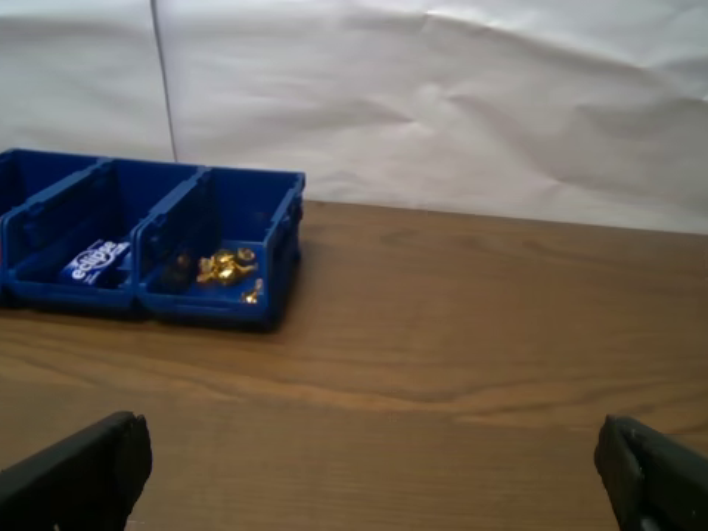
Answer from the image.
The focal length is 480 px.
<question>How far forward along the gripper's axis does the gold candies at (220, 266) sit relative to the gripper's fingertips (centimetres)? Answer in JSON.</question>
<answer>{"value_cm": 31.9}</answer>
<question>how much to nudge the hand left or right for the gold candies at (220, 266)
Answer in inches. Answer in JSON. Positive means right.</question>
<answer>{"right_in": -6.0}</answer>
